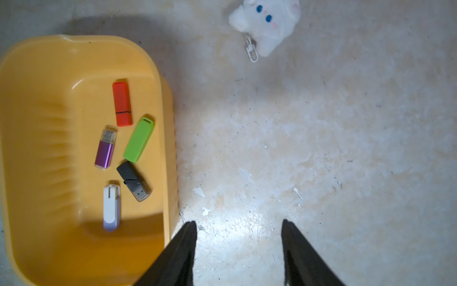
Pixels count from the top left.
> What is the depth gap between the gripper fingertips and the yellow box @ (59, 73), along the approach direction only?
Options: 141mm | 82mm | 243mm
141mm
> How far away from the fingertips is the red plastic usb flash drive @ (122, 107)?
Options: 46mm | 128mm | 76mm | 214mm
214mm
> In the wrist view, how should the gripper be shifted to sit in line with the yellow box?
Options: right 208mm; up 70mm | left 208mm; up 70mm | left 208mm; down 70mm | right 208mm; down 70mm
left 208mm; up 70mm
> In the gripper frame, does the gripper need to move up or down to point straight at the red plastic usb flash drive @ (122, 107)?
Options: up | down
up
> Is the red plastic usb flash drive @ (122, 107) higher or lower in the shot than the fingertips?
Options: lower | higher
higher
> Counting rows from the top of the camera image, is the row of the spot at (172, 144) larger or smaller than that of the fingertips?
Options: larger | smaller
smaller
